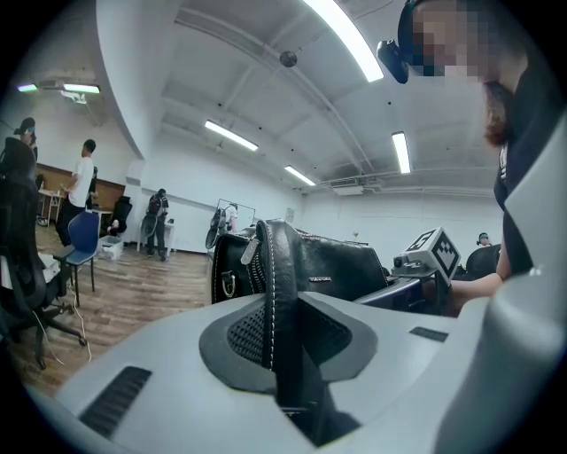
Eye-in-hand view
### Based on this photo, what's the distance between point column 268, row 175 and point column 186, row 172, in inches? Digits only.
108.5

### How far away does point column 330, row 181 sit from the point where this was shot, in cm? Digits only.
399.4

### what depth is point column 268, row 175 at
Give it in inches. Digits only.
188.1

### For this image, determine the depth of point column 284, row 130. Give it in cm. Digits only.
285.0

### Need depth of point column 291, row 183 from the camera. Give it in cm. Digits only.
511.2

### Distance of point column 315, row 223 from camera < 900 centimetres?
yes

